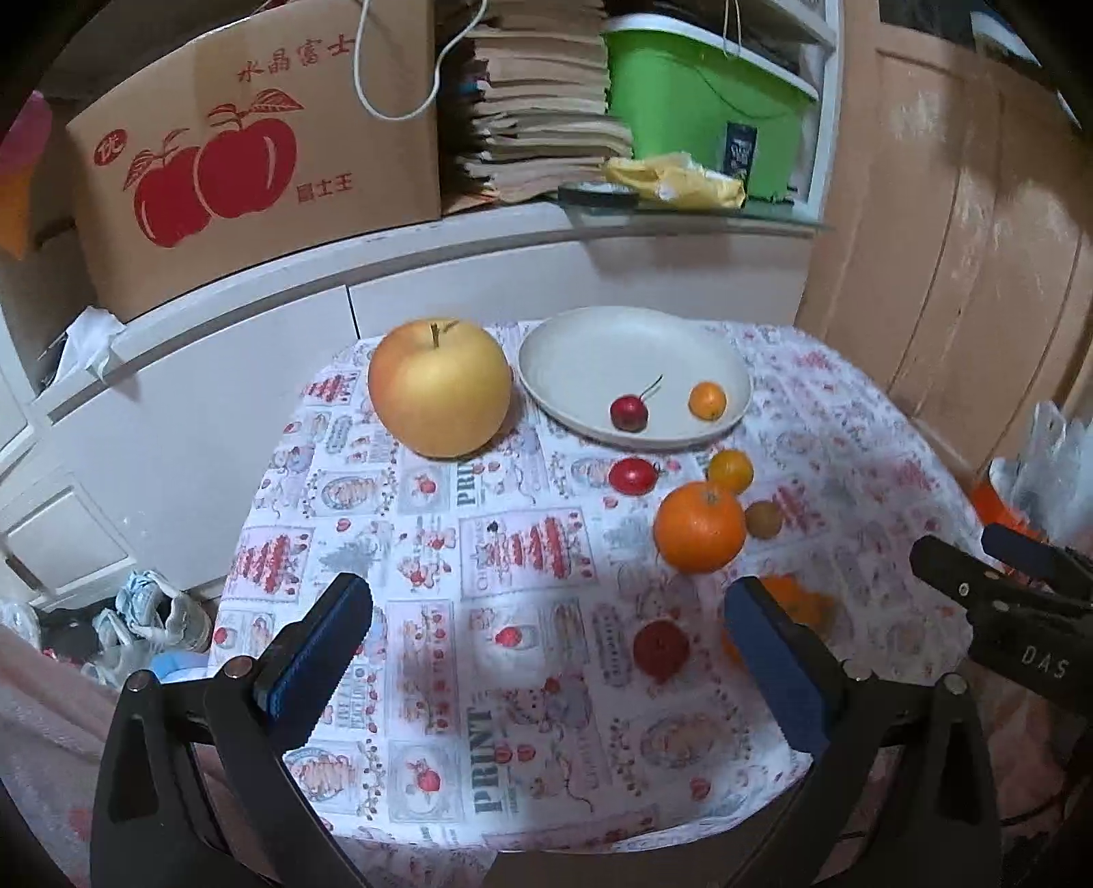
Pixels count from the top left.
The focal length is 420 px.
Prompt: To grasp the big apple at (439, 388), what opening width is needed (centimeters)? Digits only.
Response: 9.1

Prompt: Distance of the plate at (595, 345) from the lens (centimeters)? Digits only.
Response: 37.3

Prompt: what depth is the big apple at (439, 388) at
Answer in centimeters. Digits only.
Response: 22.7

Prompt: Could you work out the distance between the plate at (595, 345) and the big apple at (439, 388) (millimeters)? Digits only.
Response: 191

